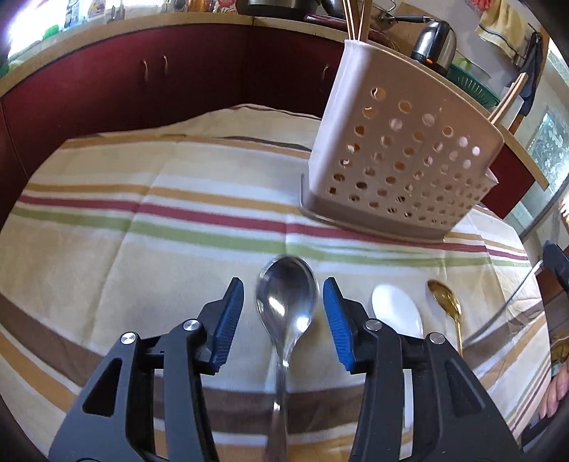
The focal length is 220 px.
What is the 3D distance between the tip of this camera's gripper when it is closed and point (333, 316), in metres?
0.044

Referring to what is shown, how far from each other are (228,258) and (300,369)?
9.0 cm

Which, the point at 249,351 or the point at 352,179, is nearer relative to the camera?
the point at 249,351

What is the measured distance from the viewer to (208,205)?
17.7cm

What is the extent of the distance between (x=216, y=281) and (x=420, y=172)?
16.8 centimetres

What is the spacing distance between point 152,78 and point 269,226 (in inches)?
21.60

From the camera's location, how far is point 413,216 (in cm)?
17.8

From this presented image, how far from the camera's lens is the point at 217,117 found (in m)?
0.319

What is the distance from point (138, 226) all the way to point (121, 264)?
3.5 cm

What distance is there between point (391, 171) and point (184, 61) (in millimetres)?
632

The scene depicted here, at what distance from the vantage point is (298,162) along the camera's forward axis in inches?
9.45

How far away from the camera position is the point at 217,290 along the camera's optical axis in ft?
0.446

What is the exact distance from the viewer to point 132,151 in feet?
0.663

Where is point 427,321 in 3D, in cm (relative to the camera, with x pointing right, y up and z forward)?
(12.4, -8.1, 14.9)

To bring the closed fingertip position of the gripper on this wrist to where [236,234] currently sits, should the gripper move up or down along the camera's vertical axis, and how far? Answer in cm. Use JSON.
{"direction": "up", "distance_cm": 3.1}

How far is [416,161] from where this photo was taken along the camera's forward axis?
0.132 metres

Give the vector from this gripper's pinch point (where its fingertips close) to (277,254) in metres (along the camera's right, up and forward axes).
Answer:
(-0.005, 0.016, 0.032)

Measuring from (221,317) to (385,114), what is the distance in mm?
141

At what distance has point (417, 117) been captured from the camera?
10.6 centimetres

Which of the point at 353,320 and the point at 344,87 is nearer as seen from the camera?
the point at 353,320

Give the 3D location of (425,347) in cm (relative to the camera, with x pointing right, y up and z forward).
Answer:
(5.3, -4.5, 6.2)

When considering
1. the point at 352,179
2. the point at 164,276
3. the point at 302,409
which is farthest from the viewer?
the point at 352,179

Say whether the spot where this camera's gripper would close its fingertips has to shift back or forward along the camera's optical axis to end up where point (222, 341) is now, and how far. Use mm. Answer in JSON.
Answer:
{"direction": "back", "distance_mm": 58}

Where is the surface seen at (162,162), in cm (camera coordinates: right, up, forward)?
(-13.0, 7.0, 19.8)

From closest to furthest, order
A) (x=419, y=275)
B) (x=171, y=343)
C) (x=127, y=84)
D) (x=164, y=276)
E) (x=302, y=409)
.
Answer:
(x=171, y=343) < (x=302, y=409) < (x=164, y=276) < (x=419, y=275) < (x=127, y=84)

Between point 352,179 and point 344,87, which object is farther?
point 352,179

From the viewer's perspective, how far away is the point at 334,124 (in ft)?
0.433
